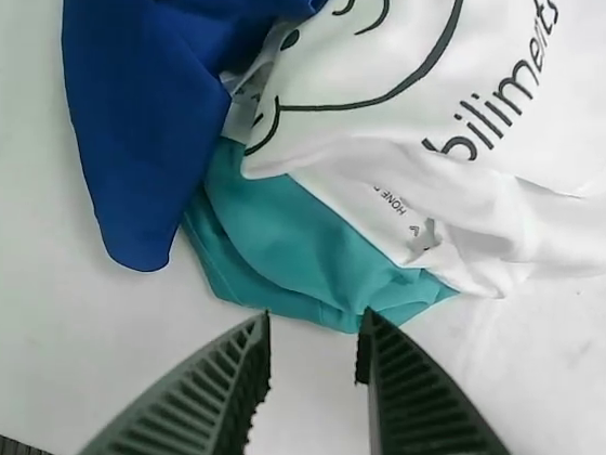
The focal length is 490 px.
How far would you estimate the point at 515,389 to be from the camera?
0.817 feet

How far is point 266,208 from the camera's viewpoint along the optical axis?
23.8cm

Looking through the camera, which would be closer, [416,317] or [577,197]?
[577,197]

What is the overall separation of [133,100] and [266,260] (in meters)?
0.096

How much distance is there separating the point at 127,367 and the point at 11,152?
0.152m

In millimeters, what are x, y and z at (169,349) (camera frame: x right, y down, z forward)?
(-80, 73, 290)

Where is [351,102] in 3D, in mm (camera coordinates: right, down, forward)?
(16, -43, 168)

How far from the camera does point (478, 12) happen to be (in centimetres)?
17.7

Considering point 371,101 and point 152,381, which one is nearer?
point 371,101

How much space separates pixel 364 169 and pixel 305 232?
60mm

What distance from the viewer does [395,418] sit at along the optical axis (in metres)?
0.090

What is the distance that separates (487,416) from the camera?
25.3 cm

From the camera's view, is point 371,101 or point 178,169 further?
point 178,169

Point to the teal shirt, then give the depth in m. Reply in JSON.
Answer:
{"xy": [298, 259], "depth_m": 0.238}

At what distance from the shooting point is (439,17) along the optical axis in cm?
17.6

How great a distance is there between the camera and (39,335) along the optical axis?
0.310 meters

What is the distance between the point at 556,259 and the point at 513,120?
6.0cm

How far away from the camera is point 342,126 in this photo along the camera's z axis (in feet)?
0.542
